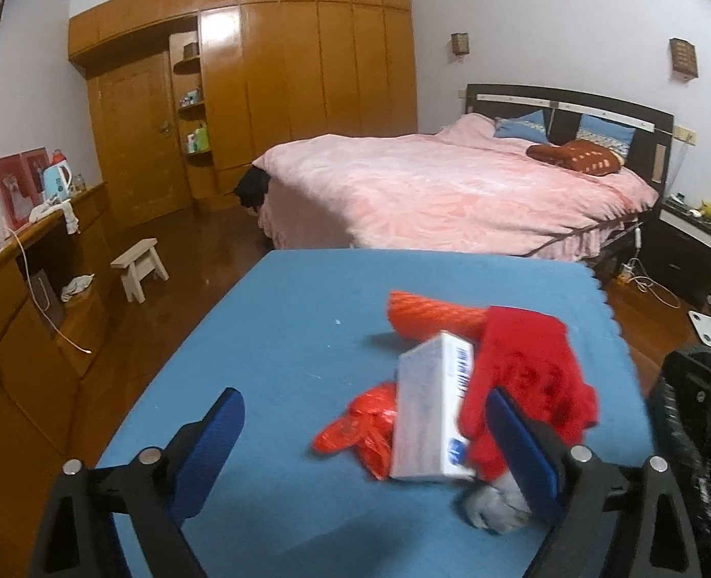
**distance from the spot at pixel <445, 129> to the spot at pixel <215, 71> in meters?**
Around 2.127 metres.

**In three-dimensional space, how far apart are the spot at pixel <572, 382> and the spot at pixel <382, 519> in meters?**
Around 0.169 metres.

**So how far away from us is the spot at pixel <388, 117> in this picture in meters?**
Around 3.133 metres.

